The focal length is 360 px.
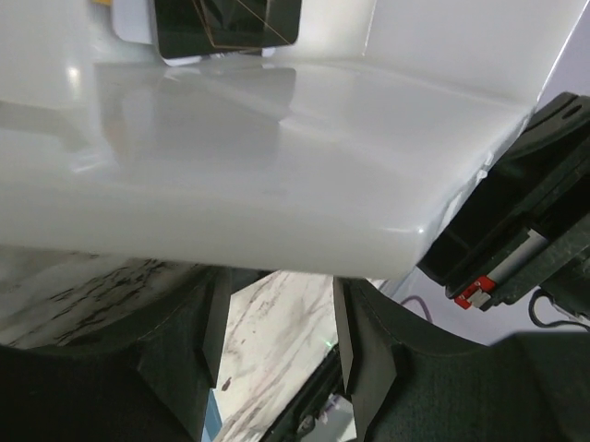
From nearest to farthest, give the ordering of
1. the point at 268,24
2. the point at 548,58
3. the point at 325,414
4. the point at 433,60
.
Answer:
the point at 268,24, the point at 548,58, the point at 433,60, the point at 325,414

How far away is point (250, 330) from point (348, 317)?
4.42 inches

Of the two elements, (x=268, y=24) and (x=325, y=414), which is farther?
(x=325, y=414)

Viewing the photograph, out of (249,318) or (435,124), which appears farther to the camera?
(249,318)

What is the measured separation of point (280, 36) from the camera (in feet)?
0.38

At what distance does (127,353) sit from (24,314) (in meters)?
0.05

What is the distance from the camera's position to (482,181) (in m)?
0.17

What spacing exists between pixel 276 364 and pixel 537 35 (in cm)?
24.4

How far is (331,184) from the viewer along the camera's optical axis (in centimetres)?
4.8

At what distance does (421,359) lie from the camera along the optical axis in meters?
0.05

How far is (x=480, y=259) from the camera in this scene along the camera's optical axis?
0.17m

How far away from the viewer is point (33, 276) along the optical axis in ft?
0.29

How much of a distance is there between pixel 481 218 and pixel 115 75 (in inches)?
6.37

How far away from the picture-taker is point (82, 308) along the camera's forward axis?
0.10 meters

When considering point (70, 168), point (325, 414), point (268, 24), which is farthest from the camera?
point (325, 414)

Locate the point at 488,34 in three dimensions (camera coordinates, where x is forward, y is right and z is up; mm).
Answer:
(144, 78, 75)

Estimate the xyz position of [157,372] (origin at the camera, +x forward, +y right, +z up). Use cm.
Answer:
(7.0, -2.7, -3.0)

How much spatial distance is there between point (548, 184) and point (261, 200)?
0.16 meters

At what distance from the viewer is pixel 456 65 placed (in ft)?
0.50

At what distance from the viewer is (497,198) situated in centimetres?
16.7

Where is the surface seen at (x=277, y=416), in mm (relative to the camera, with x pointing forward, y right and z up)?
(333, -16, -182)

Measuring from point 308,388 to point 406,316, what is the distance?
0.33m

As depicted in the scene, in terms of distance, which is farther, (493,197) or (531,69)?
(493,197)
